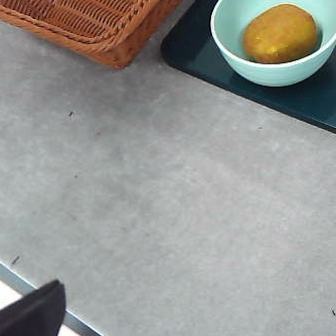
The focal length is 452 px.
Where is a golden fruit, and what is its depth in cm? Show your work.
Location: (280, 34)
Edge pixels: (245, 53), (314, 19)
Size in the image = sqrt((314 - 245)**2 + (53 - 19)**2) = 77 px
Actual size ~ 7.1 cm
Distance from the camera = focal length * actual size / size in the image = 452 * 7.1 / 77 = 41.7 cm
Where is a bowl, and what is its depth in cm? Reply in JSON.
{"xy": [329, 26], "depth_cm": 42.3}
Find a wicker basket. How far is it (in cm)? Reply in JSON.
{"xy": [84, 5], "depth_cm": 52.5}
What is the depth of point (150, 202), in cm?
40.6
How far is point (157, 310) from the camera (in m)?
0.36
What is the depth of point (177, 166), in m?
0.42
